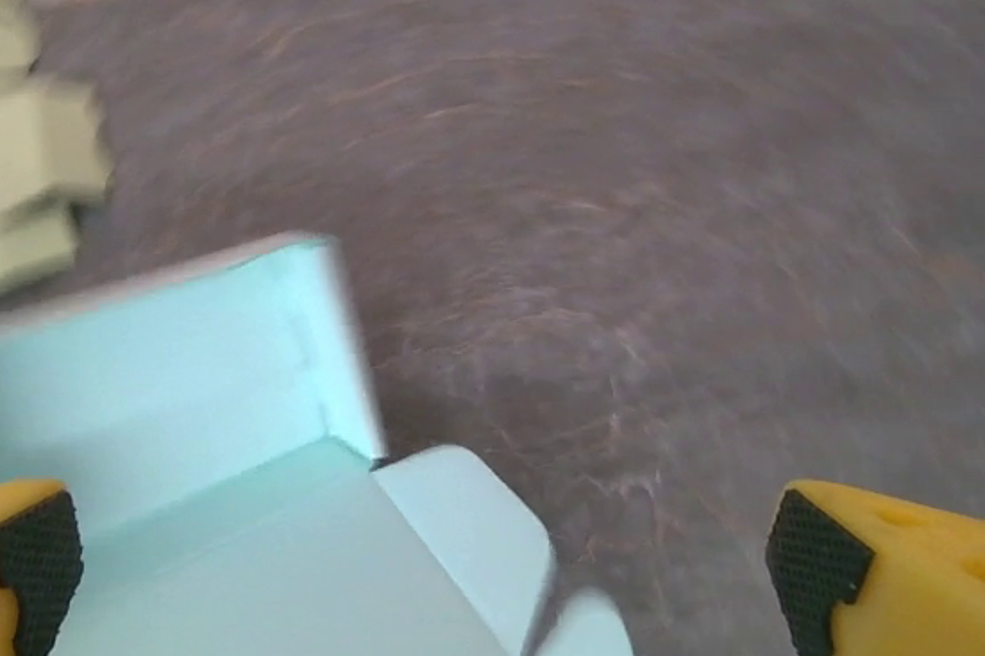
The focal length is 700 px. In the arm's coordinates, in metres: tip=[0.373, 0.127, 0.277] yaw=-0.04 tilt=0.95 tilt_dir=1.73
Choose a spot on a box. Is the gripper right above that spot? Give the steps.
Box: at (181, 433)
Going straight down, the gripper lands at: (575, 572)
Error right in the picture: about -0.152 m
Error up in the picture: about 0.053 m
Picture right, in the arm's axes = (cos(yaw), sin(yaw)) = (cos(-0.04), sin(-0.04)) = (0.999, -0.040)
Picture up, in the arm's axes = (-sin(yaw), cos(yaw)) = (0.040, 0.999)
Move = error right * picture right + error up * picture up = -0.152 * (0.999, -0.040) + 0.053 * (0.040, 0.999) = (-0.150, 0.059) m
Goal = tip + move = (0.373, 0.127) + (-0.150, 0.059) = (0.223, 0.186) m
Length of the move = sqrt((-0.150)^2 + 0.059^2) = 0.161 m
Lined up (within 0.02 m)? 0.161 >= 0.02, so no
